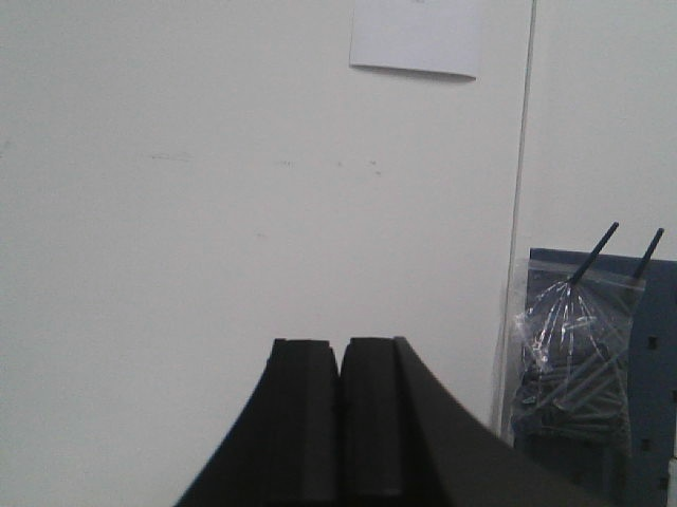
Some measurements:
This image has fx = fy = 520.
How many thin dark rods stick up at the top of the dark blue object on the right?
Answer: Two
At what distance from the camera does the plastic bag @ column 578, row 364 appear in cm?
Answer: The camera is 77.2 cm from the plastic bag @ column 578, row 364.
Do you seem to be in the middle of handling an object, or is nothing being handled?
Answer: Nothing is being handled
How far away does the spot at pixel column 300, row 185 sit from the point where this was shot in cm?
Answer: Maybe 82.7 cm.
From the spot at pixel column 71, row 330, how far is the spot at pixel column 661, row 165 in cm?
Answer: ~97.3 cm
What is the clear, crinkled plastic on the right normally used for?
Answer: Wrapping or protecting things
